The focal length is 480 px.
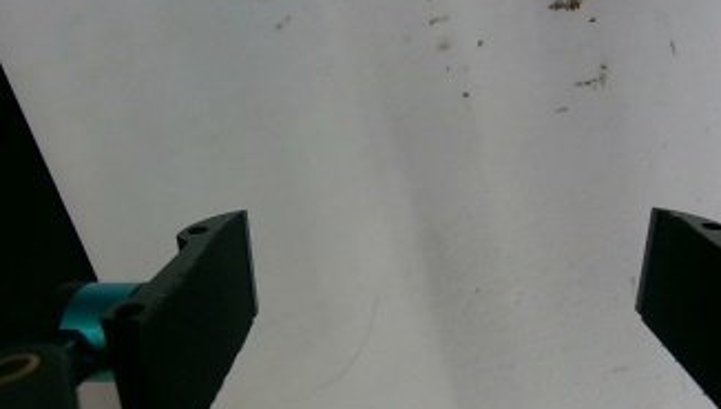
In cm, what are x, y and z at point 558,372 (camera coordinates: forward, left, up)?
(22.3, -9.5, -8.1)

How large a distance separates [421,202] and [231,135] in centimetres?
8.9

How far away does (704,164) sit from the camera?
200 millimetres

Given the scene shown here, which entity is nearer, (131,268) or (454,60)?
(454,60)

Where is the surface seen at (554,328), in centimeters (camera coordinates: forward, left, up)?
(21.9, -9.1, -5.8)

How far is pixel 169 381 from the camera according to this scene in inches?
2.75

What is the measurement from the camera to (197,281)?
81mm

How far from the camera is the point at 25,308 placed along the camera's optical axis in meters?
0.240

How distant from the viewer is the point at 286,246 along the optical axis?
0.223 metres

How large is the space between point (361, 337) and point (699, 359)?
163 millimetres

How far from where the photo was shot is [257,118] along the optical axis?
21.3cm

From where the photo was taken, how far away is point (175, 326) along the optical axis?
73mm

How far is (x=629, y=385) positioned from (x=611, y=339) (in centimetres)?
2.6

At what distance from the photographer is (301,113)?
0.211 meters

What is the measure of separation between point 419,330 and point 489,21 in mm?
141

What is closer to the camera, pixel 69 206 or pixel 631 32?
pixel 631 32

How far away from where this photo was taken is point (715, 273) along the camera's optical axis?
0.248 ft

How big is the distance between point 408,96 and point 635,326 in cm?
15.0

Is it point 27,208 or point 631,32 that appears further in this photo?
point 27,208

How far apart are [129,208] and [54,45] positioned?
0.076 metres

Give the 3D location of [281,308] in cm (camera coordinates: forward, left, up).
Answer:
(22.8, 3.6, -4.9)
